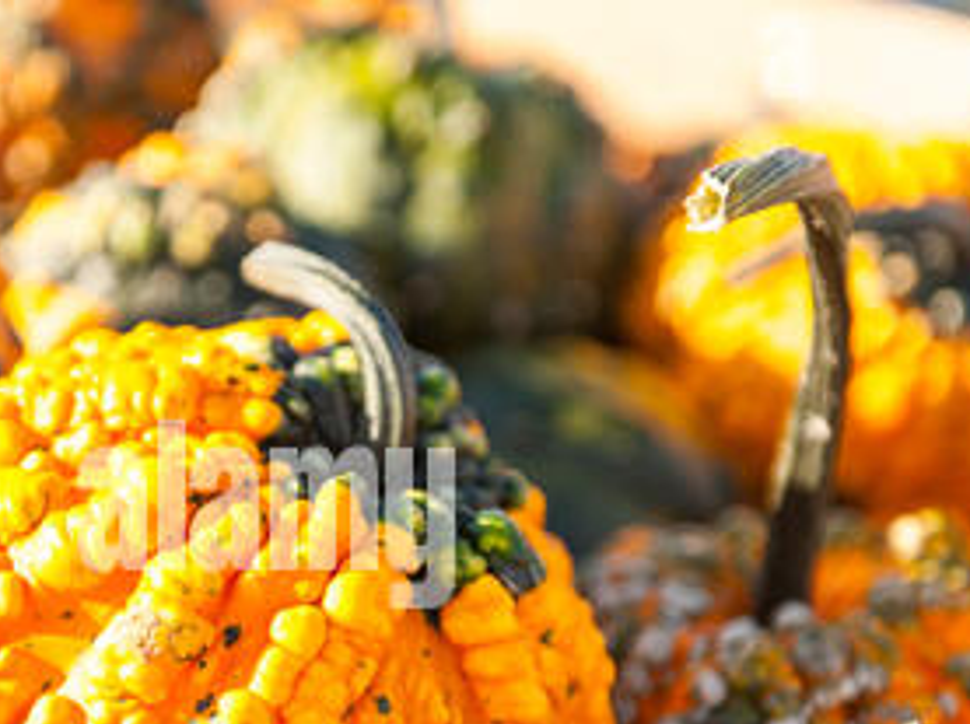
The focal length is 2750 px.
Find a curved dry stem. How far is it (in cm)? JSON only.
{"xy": [821, 358], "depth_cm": 46.2}
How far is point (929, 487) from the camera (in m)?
0.622
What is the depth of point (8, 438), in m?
0.394
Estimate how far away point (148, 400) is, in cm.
39.7
